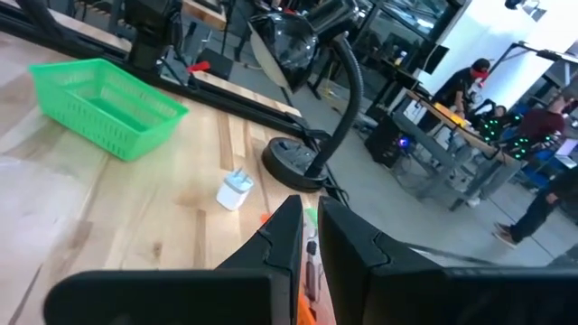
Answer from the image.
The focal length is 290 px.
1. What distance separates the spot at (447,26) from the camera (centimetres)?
~391.5 centimetres
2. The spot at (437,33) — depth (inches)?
~157.1 inches
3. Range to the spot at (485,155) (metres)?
~2.990 metres
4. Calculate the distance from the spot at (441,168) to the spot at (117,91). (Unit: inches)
~125.8 inches
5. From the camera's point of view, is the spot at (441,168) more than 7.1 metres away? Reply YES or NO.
NO
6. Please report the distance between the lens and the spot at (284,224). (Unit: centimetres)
~8.0 centimetres
